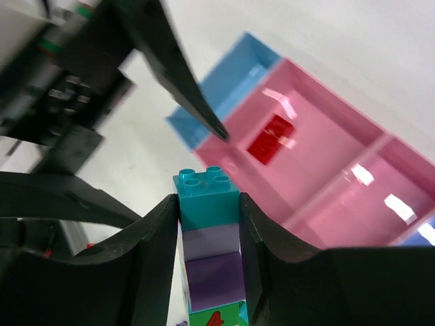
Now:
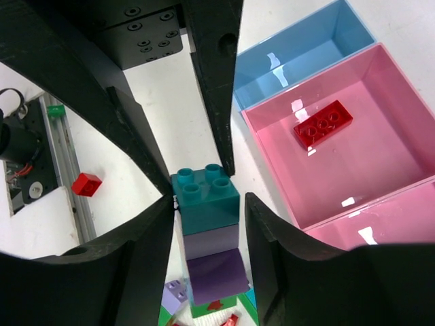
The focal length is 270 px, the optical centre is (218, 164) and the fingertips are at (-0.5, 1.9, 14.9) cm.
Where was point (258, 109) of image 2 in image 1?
[209, 144]
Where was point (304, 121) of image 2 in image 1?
[254, 141]
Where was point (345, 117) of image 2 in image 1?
[287, 125]
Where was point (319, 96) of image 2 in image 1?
[262, 113]
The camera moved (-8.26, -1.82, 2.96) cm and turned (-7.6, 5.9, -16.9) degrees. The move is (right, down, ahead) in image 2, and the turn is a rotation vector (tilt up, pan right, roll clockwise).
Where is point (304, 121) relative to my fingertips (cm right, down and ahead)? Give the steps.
Same point in image 1: (254, 141)
Lens distortion: small
Corrected for the turn = (254, 141) rotated by (7.6, -5.9, 16.9) degrees = (237, 113)
Shift in x = 237 - 304 = -67 px
Pixels from centre = 237 - 218 = 19 px
Depth = (focal length * move right - pixels from centre * move ahead) / shift = (270 * (-8.26) - 19 * 2.96) / (-67) = (-2230.2 - 56.24) / (-67) = -2286.44 / (-67) = 34.1 cm
Right of the camera = (x - centre x) * depth / focal length = (304 - 218) * 34.1 / 270 = 10.9 cm
Down from the camera = (y - centre y) * depth / focal length = (121 - 164) * 34.1 / 270 = -5.4 cm
Offset = (right, down, depth) - fingertips = (10.9, -5.4, 34.1) - (-0.5, 1.9, 14.9) = (11.4, -7.3, 19.2) cm
Would the fingertips close on that exact spot? no
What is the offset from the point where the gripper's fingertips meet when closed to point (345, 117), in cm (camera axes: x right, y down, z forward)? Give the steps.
Same point in image 1: (287, 125)
Lens distortion: small
Corrected for the turn = (287, 125) rotated by (7.6, -5.9, 16.9) degrees = (273, 107)
Shift in x = 273 - 345 = -72 px
Pixels from centre = 273 - 218 = 55 px
Depth = (focal length * move right - pixels from centre * move ahead) / shift = (270 * (-8.26) - 55 * 2.96) / (-72) = (-2230.2 - 162.8) / (-72) = -2393 / (-72) = 33.2 cm
Right of the camera ~ 15.8 cm
Down from the camera ~ -5.9 cm
Offset = (right, down, depth) - fingertips = (15.8, -5.9, 33.2) - (-0.5, 1.9, 14.9) = (16.3, -7.8, 18.3) cm
Would the fingertips close on that exact spot? no
